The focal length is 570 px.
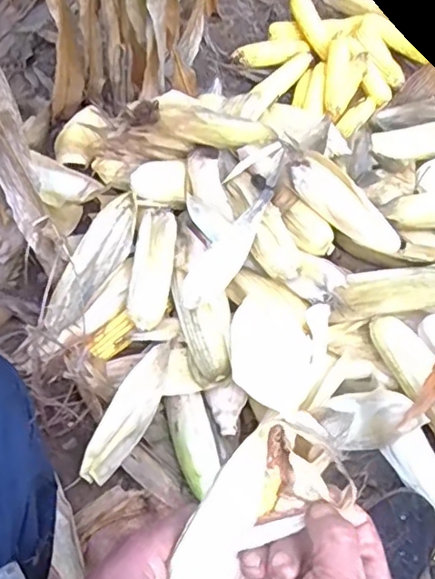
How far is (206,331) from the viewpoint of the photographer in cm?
82.7

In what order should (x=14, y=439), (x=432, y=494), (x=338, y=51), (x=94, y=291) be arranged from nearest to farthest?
(x=14, y=439) → (x=432, y=494) → (x=94, y=291) → (x=338, y=51)

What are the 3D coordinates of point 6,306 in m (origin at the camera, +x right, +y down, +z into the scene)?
(-0.315, 0.025, 0.864)

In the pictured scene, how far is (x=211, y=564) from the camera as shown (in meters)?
0.364

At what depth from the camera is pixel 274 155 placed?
915mm

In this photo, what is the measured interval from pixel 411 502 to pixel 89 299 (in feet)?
1.746

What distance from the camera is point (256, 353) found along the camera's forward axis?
32.46 inches

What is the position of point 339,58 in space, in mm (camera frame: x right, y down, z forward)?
(263, -499, 1234)

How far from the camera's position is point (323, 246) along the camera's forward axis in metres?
0.891

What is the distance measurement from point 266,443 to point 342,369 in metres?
0.500

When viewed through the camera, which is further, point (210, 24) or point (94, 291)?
point (210, 24)

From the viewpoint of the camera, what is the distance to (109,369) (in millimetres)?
806

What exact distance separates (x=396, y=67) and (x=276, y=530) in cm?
120.9

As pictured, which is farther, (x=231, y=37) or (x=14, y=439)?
(x=231, y=37)

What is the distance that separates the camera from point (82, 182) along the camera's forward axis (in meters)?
0.945

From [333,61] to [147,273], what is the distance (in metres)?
0.692

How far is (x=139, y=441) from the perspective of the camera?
31.76 inches

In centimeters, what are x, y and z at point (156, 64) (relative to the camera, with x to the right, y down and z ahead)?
(-9.5, -35.3, 90.5)

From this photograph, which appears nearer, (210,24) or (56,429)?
(56,429)

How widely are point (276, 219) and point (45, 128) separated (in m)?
0.494

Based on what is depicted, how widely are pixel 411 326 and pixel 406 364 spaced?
0.254 feet

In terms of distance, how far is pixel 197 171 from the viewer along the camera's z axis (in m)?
0.945

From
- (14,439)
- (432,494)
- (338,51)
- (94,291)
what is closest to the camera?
(14,439)
